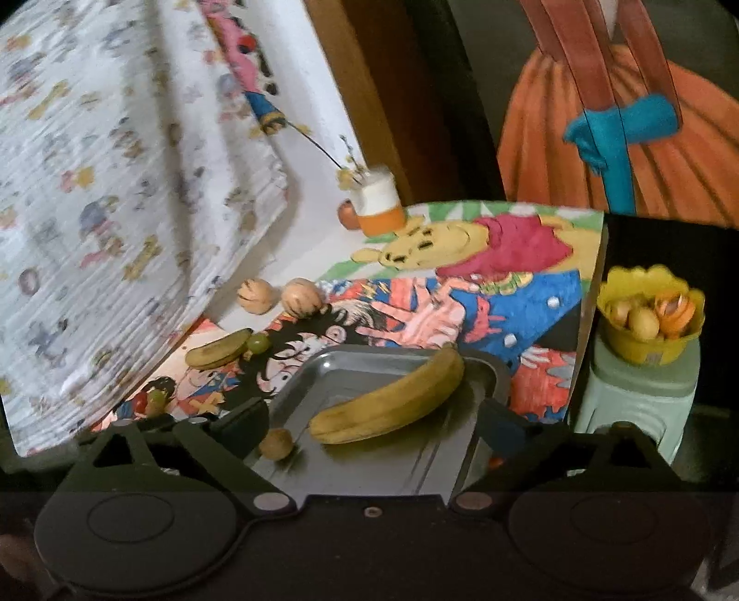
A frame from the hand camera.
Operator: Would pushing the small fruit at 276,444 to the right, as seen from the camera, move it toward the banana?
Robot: Yes
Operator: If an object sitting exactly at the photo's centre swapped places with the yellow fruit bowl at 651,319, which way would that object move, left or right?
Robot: Right
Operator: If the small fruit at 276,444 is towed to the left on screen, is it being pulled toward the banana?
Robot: No
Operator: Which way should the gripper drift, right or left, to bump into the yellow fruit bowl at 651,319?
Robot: Right
